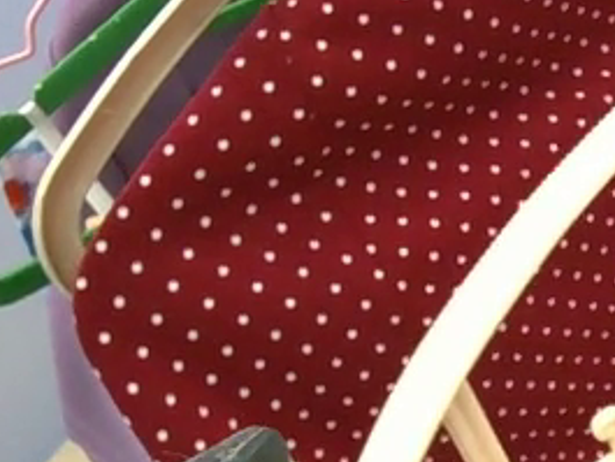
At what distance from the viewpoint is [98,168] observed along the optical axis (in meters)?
0.436

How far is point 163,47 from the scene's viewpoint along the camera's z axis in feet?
1.440

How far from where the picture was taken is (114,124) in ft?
1.419

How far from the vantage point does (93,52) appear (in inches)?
18.10

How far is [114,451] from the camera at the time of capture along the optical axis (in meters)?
0.576

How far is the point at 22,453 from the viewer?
105.8 cm

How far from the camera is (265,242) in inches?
12.97
